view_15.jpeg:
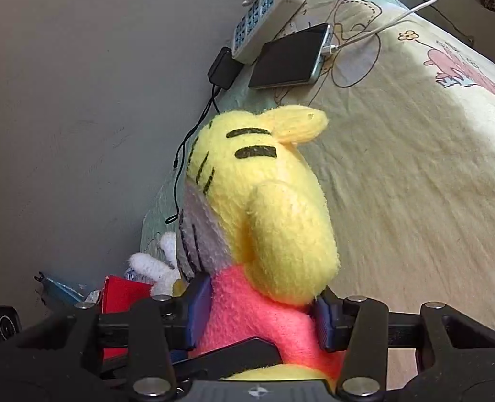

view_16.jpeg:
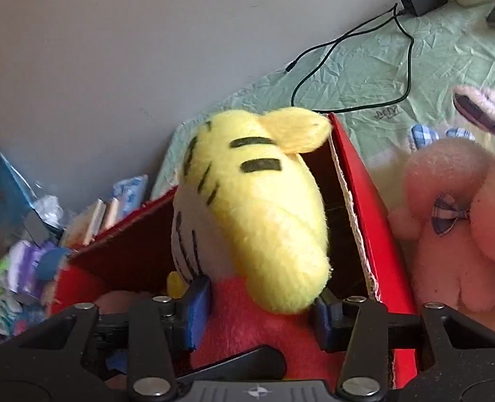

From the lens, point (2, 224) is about 840 millimetres away.
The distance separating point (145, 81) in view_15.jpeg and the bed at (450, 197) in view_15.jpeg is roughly 601 millimetres.
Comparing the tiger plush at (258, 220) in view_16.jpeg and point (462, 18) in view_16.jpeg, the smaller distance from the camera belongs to the tiger plush at (258, 220) in view_16.jpeg.
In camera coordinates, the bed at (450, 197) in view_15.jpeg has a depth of 185 millimetres.
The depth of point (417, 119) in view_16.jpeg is 329 millimetres.
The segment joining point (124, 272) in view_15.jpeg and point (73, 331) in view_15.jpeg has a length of 1116 millimetres.
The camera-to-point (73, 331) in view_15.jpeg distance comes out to 75 millimetres.
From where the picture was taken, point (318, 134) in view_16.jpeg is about 137 millimetres away.
